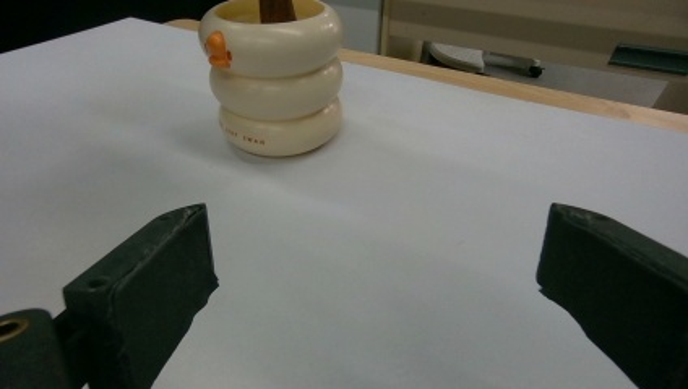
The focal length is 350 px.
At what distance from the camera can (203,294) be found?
0.085 m

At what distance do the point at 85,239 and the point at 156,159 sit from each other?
8.5 cm

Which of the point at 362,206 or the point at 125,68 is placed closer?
the point at 362,206

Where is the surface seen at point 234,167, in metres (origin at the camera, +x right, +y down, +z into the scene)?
(-0.084, -0.020, 0.274)

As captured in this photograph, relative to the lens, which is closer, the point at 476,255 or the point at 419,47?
the point at 476,255

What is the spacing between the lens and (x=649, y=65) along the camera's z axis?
43.91 inches

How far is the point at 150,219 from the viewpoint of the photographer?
0.230 metres

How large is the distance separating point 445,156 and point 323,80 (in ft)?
0.376

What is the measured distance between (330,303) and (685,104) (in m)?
1.556

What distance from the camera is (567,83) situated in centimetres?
181.3

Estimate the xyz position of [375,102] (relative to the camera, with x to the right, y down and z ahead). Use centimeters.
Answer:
(3.2, -9.2, 35.5)

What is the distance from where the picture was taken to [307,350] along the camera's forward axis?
0.548ft

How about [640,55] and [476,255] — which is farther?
[640,55]

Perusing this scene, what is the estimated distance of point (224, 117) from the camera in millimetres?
273

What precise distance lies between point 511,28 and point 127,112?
1.304 m

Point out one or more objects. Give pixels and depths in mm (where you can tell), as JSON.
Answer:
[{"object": "cup", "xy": [278, 76], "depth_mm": 236}, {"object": "brush handle", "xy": [278, 8]}]

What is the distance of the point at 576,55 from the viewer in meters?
1.191

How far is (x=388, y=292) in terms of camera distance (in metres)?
0.192
